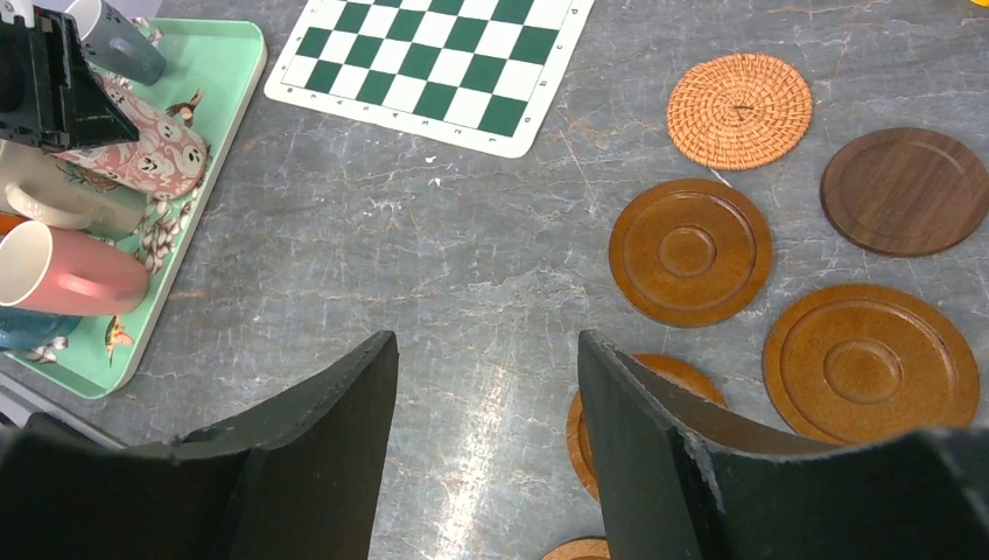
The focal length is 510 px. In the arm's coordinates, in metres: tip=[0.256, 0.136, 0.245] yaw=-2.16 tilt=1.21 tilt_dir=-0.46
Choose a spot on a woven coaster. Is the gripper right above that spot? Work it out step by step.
Woven coaster: at (740, 110)
Going straight down, the gripper lands at: (600, 397)
Gap right in the picture: about 0.119 m
Gap up in the picture: about 0.205 m
Picture right, in the arm's axes = (cos(yaw), sin(yaw)) = (cos(-2.16), sin(-2.16)) = (-0.556, -0.831)
Picture up, in the arm's axes = (-sin(yaw), cos(yaw)) = (0.831, -0.556)
Move = gap right * picture right + gap up * picture up = 0.119 * (-0.556, -0.831) + 0.205 * (0.831, -0.556) = (0.104, -0.213) m
Goal = tip + move = (0.256, 0.136) + (0.104, -0.213) = (0.360, -0.077) m
Length of the move = sqrt(0.104^2 + (-0.213)^2) = 0.237 m
Lined up (within 0.02 m)? 0.237 >= 0.02, so no
